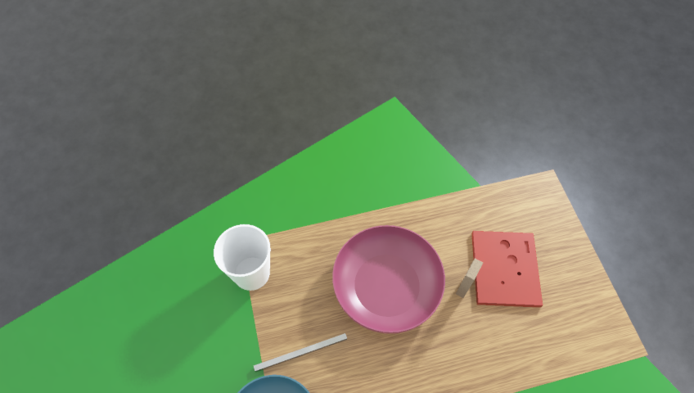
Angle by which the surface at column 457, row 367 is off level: 0 degrees
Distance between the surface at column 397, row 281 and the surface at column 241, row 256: 260 mm
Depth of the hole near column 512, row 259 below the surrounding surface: 4 mm
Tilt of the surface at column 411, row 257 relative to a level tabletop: 27 degrees
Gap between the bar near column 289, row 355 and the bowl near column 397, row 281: 27 mm
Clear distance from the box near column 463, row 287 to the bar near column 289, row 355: 191 mm
